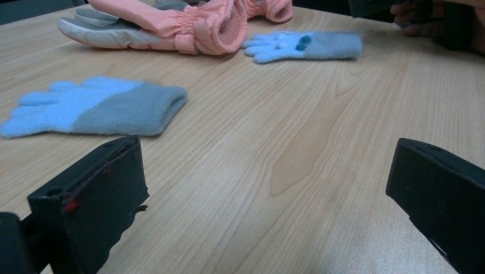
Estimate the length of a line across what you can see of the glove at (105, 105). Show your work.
Real size ≈ 13.3 cm
Edges: (17, 107), (181, 105)
Size in the image = √((181 − 17)² + (107 − 105)²) = 164 px
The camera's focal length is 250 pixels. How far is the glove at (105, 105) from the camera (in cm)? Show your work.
Depth = focal length × real size ÷ size in the image = 250 × 13.3 ÷ 164 = 20.3 cm
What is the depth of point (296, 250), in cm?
12.1
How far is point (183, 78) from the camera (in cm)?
24.7
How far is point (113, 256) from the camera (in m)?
0.119
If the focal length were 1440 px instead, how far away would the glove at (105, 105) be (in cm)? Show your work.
Depth = focal length × real size ÷ size in the image = 1440 × 13.3 ÷ 164 = 116.8 cm
